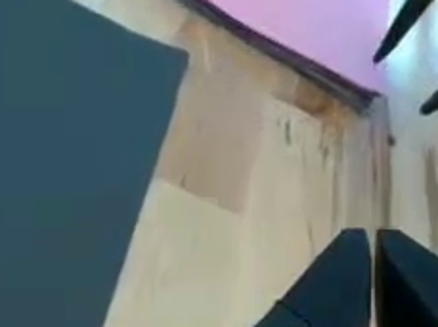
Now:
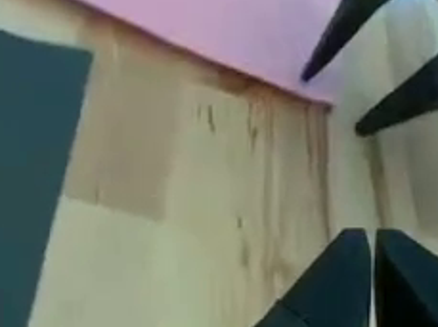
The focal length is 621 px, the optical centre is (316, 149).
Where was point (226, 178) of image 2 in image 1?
[300, 188]
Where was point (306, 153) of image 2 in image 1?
[371, 180]
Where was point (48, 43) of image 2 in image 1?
[150, 38]
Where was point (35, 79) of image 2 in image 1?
[138, 68]
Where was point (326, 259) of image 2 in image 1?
on the gripper
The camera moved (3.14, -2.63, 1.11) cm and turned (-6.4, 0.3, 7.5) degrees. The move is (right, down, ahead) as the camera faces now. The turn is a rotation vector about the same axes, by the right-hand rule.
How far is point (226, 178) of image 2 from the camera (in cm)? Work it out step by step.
Same point in image 1: (300, 188)
Lens distortion: small
Without the rotation = (300, 188) rotated by (6.4, -0.3, -7.5) degrees = (297, 121)
Parallax in x = 297 - 226 = 71 px
Pixels from centre = 297 - 316 = -19 px
Depth = (focal length * move right - pixels from centre * move ahead) / parallax = (621 * 3.14 - (-19) * 1.11) / 71 = (1949.94 - (-21.09)) / 71 = 1971.03 / 71 = 27.8 cm
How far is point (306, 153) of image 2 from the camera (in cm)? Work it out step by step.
Same point in image 1: (371, 180)
Lens distortion: small
Without the rotation = (371, 180) rotated by (6.4, -0.3, -7.5) degrees = (367, 104)
Parallax in x = 367 - 306 = 61 px
Pixels from centre = 367 - 316 = 51 px
Depth = (focal length * move right - pixels from centre * move ahead) / parallax = (621 * 3.14 - 51 * 1.11) / 61 = (1949.94 - 56.61) / 61 = 1893.33 / 61 = 31.0 cm
